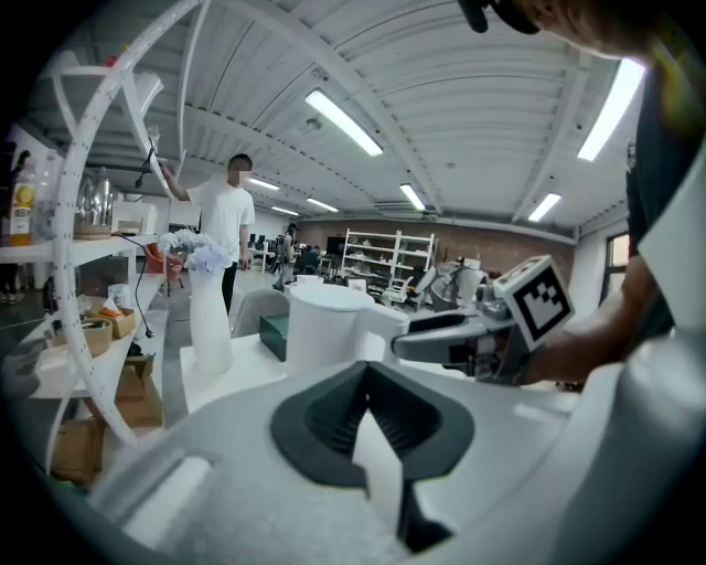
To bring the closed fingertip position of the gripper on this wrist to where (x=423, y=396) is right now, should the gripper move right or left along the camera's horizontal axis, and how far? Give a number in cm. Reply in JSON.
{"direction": "right", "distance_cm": 1.9}

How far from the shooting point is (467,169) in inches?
88.29

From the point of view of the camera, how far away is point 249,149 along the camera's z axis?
2.452m

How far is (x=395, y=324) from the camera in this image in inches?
7.59

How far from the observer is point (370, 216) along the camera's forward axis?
5202 mm

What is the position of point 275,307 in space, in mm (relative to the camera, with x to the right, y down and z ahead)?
(-506, 162, 922)

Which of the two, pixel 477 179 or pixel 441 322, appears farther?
pixel 477 179

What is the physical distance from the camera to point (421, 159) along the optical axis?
2.356m

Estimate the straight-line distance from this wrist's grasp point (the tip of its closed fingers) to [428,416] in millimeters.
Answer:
59

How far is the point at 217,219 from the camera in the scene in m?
1.118

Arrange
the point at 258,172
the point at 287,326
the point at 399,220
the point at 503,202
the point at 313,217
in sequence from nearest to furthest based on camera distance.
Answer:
1. the point at 287,326
2. the point at 503,202
3. the point at 258,172
4. the point at 399,220
5. the point at 313,217

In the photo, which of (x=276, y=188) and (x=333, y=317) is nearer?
(x=333, y=317)

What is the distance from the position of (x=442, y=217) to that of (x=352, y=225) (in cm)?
288.7

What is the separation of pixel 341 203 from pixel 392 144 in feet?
11.351

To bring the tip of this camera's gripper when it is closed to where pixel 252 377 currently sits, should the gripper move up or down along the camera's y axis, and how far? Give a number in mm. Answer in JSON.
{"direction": "down", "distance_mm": 173}

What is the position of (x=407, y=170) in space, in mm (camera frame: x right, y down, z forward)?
(913, -2124, 2817)

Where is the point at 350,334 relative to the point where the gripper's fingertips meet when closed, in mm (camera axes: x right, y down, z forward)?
(-21, 17, 99)

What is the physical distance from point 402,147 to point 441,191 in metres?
1.871

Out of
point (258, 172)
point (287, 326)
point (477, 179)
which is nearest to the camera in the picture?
point (287, 326)

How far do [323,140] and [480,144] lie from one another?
2384 millimetres

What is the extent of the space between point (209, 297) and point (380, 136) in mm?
2822

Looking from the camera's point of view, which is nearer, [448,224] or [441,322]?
[441,322]

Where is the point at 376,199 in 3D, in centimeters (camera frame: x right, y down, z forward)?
(49.5, -244.9, 471.9)

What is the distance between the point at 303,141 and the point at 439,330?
3.428 meters

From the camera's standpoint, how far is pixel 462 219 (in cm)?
392.8

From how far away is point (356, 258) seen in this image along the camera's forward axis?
5.154 metres

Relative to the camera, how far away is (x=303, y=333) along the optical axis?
0.691ft
